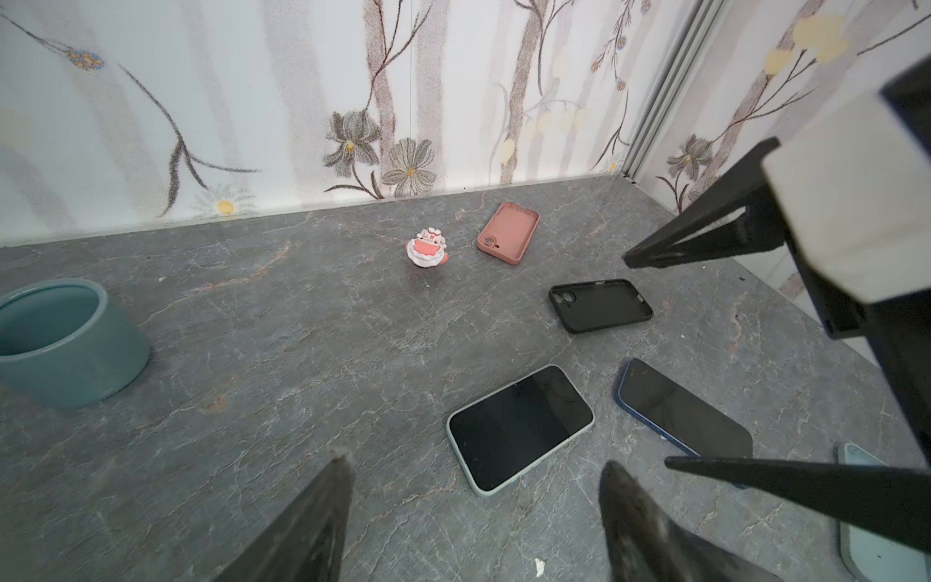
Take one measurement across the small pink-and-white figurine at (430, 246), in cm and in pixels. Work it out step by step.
Physical span ≈ 5.4 cm
Edge pixels: (406, 251), (445, 244)
Span in the image = √((445 − 406)² + (251 − 244)²) = 40 px
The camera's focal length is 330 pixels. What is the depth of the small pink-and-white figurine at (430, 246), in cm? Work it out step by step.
Distance from the camera = focal length × physical span ÷ span in the image = 330 × 5.4 ÷ 40 = 44.6 cm
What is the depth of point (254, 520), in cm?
24.7
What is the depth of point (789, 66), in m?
0.58
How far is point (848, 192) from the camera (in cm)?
6.5
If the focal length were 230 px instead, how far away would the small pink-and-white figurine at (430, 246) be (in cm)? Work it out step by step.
Distance from the camera = focal length × physical span ÷ span in the image = 230 × 5.4 ÷ 40 = 31.1 cm
